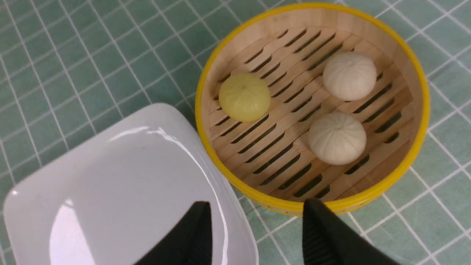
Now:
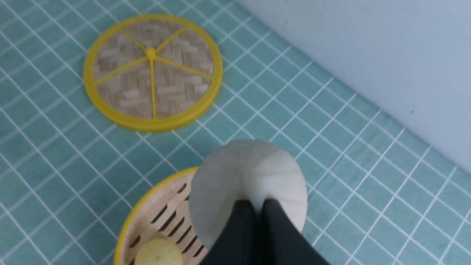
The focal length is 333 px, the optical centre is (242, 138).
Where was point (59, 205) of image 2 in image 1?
[159, 41]
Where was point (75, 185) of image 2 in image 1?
[176, 26]
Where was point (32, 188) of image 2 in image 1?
[137, 24]
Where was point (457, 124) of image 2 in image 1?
out of view
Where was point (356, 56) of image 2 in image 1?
out of view
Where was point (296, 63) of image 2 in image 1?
out of view
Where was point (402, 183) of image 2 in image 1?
out of view
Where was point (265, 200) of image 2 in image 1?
on the gripper
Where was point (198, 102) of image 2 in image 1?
out of view
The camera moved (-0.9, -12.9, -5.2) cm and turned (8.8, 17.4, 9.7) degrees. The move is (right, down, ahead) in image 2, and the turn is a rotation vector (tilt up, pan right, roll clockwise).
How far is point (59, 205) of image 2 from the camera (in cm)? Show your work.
In image 1: (159, 41)
Lens distortion: small
With the camera's turn undone = (159, 41) rotated by (-8.8, -17.4, -9.7) degrees = (31, 111)
Parallax in y = 111 − 205 = -94 px
Pixels from centre = 111 − 138 = -27 px
Depth = (focal length × move down − pixels from centre × move ahead) / parallax = (333 × (-12.9) − (-27) × (-5.2)) / (-94) = (-4295.7 − 140.4) / (-94) = -4436.1 / (-94) = 47.2 cm
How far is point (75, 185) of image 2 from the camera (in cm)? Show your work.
In image 1: (176, 26)
Lens distortion: small
With the camera's turn undone = (176, 26) rotated by (-8.8, -17.4, -9.7) degrees = (50, 93)
Parallax in y = 93 − 185 = -92 px
Pixels from centre = 93 − 138 = -45 px
Depth = (focal length × move down − pixels from centre × move ahead) / parallax = (333 × (-12.9) − (-45) × (-5.2)) / (-92) = (-4295.7 − 234) / (-92) = -4529.7 / (-92) = 49.2 cm
